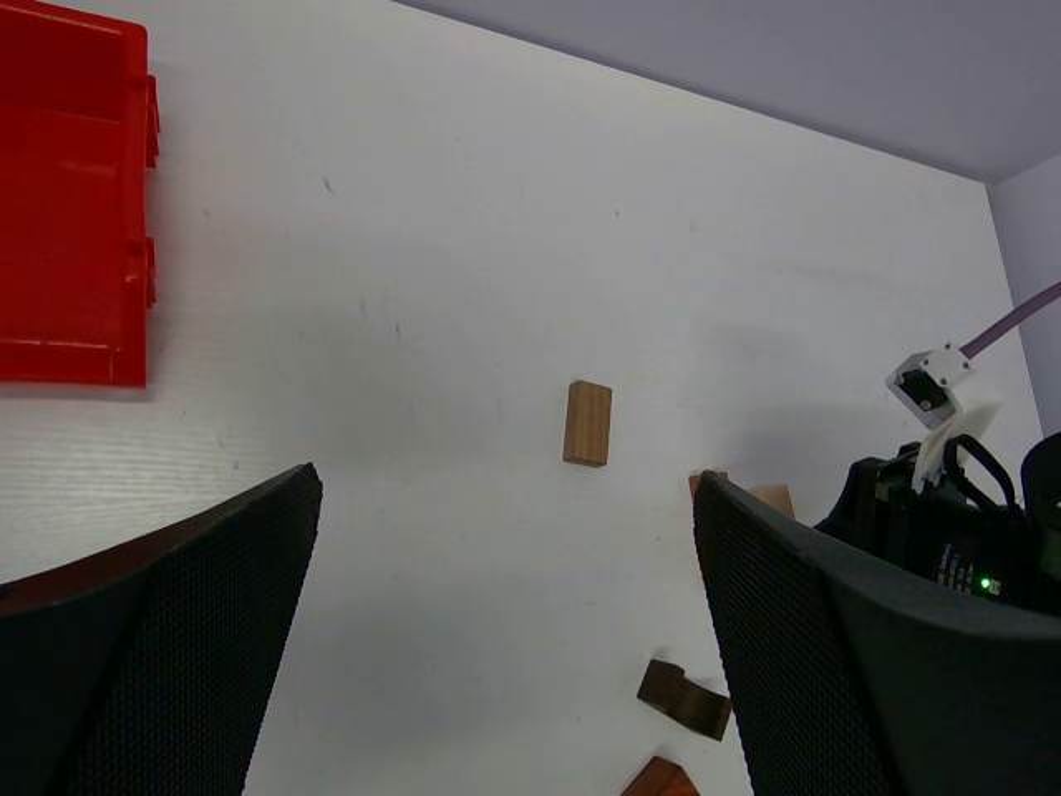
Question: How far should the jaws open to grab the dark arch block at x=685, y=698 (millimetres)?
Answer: Somewhere near 31 millimetres.

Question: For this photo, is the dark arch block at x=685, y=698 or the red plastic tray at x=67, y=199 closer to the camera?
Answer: The red plastic tray is the nearer one.

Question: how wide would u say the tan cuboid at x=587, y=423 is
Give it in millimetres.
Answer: Probably around 33 millimetres.

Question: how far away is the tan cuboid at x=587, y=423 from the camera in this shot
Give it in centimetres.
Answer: Estimated at 47.9 centimetres.

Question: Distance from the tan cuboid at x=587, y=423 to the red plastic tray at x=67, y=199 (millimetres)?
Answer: approx 353 millimetres

